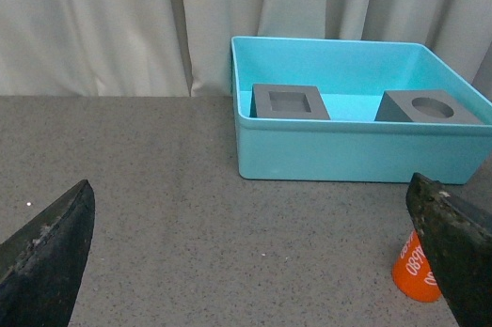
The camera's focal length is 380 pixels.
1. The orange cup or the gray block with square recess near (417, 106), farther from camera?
The gray block with square recess.
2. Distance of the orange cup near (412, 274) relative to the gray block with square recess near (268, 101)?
245 mm.
